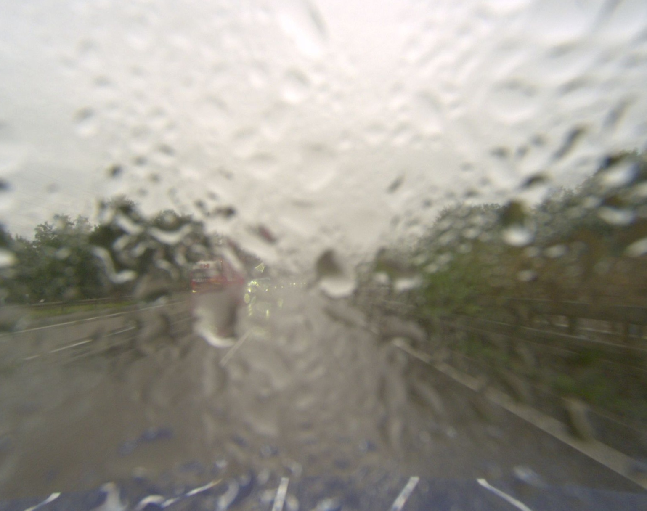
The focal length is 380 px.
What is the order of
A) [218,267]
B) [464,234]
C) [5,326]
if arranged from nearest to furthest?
1. [5,326]
2. [218,267]
3. [464,234]

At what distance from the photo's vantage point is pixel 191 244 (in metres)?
71.1

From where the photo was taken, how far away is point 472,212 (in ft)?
272

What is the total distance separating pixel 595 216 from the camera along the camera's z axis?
4015cm

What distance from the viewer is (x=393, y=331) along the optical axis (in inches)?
441

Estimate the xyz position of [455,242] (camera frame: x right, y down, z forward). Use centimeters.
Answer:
(2456, -198, 7642)

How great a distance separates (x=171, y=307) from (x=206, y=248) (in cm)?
4931

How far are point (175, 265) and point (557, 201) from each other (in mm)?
53920

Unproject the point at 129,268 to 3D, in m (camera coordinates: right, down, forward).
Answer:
(-27.06, 1.84, 50.49)

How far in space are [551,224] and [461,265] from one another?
157 feet

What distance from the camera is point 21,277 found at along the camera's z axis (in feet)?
118

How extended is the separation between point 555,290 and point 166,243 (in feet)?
220

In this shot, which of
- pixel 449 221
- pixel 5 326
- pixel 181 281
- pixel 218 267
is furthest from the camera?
pixel 449 221

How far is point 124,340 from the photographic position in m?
10.8

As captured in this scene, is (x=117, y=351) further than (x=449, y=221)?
No

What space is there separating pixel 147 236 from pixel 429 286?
62023mm

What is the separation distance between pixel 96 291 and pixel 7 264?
13.8m

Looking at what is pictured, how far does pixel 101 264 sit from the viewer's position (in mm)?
48769

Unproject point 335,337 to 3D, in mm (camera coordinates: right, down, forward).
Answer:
(269, 2327, 10697)

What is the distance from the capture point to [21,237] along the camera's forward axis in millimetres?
39330

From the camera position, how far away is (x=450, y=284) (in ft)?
28.5

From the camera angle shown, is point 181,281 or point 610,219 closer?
point 610,219

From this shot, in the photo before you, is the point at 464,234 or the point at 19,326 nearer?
the point at 19,326
